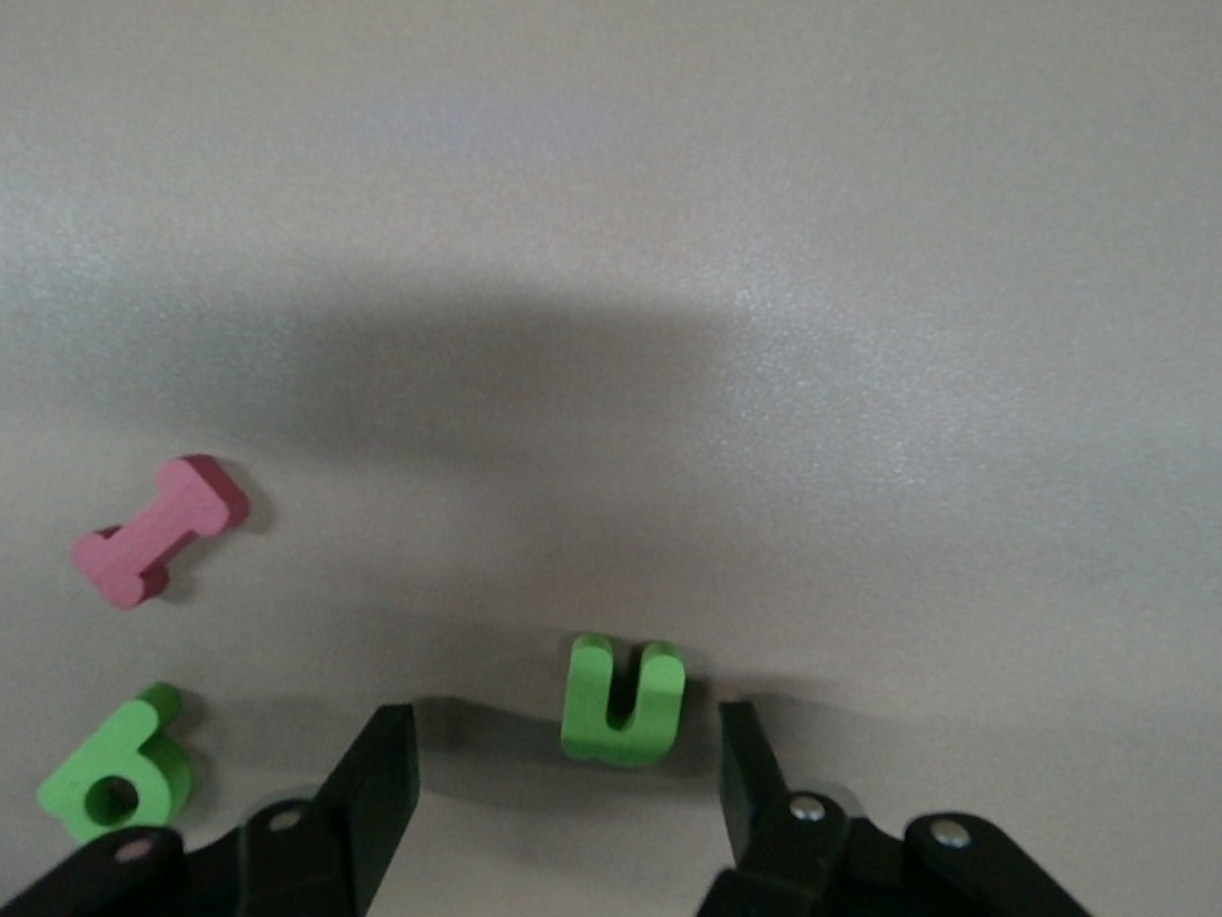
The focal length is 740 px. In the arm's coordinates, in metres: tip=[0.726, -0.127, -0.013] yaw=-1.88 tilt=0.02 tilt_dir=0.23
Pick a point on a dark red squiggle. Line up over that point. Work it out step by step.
Dark red squiggle: at (161, 530)
Spot straight below the gripper: (566, 730)
Gap right in the picture ≈ -0.077 m
Gap up in the picture ≈ 0.049 m
Picture right, in the arm's axes = (cos(yaw), sin(yaw)) = (cos(-1.88), sin(-1.88)) = (-0.304, -0.953)
Picture up, in the arm's axes = (-sin(yaw), cos(yaw)) = (0.953, -0.304)
Move = gap right × picture right + gap up × picture up = -0.077 × (-0.304, -0.953) + 0.049 × (0.953, -0.304) = (0.070, 0.058) m
New position = tip + move = (0.726, -0.127) + (0.070, 0.058) = (0.796, -0.069) m
Distance to move = √(0.070² + 0.058²) = 0.091 m
Lined up already (within 0.02 m)? 0.091 ≥ 0.02, so no
